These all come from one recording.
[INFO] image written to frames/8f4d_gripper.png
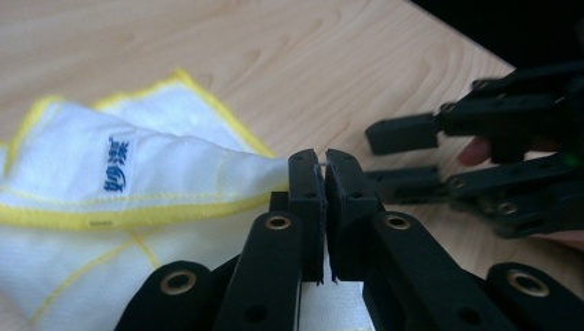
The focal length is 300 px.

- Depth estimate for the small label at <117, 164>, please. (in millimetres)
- 130 mm
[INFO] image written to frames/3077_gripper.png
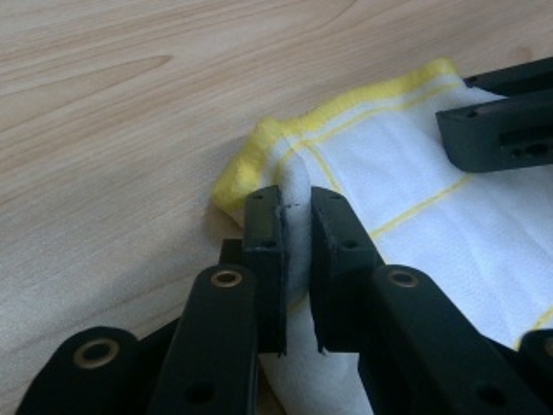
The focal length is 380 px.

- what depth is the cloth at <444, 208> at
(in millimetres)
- 112 mm
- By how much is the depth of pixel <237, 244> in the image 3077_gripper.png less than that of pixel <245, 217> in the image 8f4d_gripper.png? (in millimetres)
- 65 mm
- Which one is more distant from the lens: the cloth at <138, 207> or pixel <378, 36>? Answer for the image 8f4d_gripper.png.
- Pixel <378, 36>
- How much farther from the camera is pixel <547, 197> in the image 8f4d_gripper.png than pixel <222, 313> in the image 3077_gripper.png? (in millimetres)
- 58 mm
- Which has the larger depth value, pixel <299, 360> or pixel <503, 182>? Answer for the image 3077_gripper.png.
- Pixel <503, 182>
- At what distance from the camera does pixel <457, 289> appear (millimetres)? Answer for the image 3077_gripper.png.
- 100 mm
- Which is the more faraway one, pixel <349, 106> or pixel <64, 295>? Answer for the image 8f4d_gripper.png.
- Pixel <349, 106>
